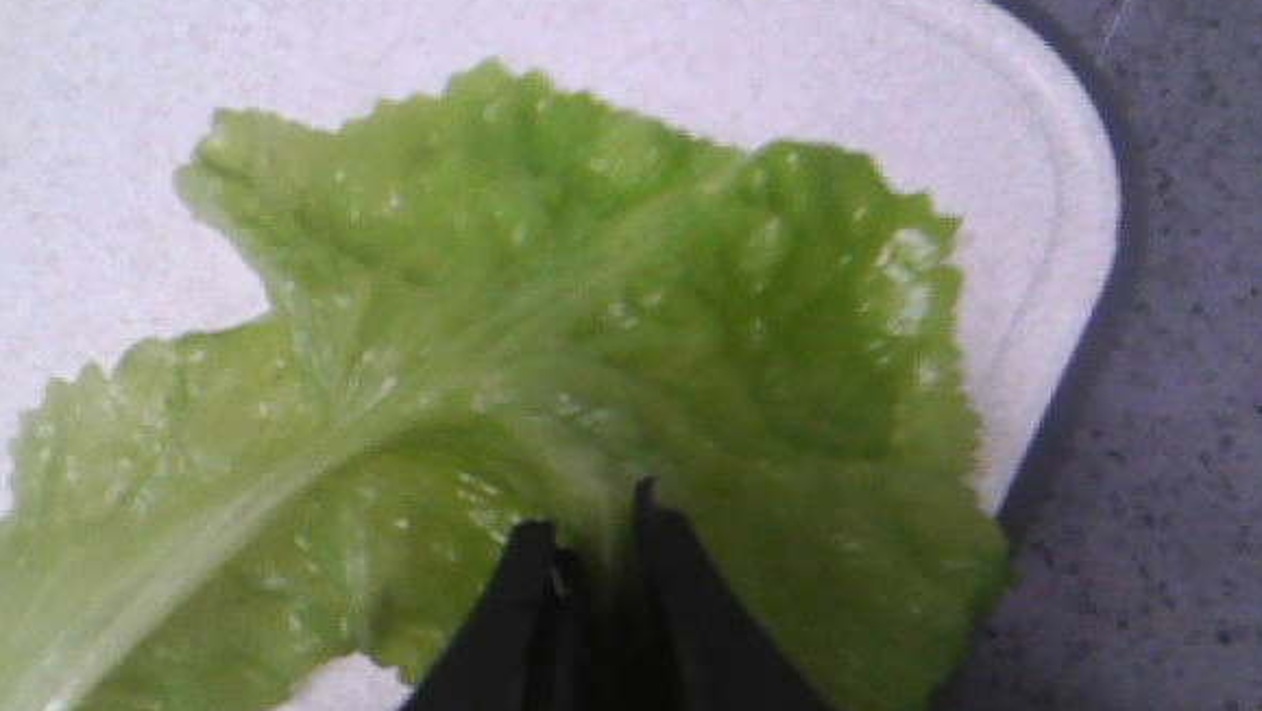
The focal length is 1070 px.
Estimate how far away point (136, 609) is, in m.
0.125
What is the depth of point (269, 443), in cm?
13.3
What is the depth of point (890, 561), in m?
0.140
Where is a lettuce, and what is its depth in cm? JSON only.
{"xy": [550, 299], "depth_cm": 14.2}
